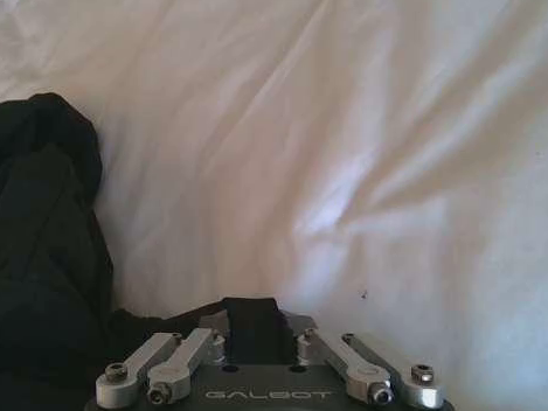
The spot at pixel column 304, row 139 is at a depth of 294 mm.
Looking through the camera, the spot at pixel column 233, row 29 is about 378 mm away.
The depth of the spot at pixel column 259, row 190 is 301 mm.
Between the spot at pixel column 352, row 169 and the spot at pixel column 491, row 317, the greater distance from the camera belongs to the spot at pixel column 352, row 169.
